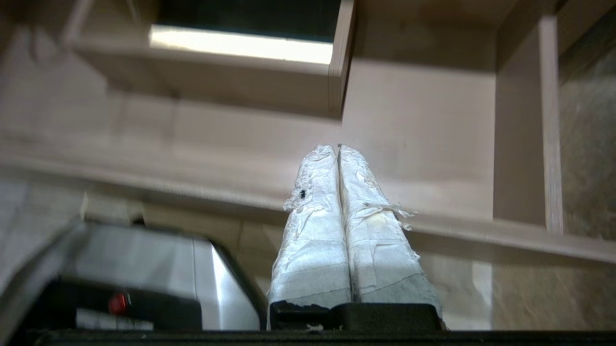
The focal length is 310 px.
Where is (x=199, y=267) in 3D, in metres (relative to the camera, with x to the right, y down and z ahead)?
(-0.172, 0.147, 0.482)

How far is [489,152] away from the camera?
0.487 metres

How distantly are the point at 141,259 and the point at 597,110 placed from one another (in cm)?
73.0

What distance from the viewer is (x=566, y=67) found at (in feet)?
1.746

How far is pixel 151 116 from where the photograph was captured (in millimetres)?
552

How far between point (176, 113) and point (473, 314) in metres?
0.716

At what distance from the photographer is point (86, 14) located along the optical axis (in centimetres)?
47.6

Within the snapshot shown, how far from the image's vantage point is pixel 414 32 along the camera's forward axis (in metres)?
0.563

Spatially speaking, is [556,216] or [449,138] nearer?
[556,216]

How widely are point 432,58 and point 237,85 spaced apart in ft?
1.118

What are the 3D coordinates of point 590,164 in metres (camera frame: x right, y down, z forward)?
(0.411, -0.014, 0.448)

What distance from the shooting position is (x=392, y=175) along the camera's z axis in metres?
0.491

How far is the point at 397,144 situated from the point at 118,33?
524 mm

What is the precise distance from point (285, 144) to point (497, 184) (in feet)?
1.092

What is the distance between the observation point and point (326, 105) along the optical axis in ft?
1.653

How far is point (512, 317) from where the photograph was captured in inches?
22.62

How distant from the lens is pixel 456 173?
0.483 meters

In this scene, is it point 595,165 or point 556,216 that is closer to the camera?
point 556,216

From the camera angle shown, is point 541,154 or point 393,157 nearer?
point 541,154

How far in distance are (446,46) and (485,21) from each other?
73mm

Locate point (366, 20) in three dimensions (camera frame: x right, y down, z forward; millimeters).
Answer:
(106, -286, 575)
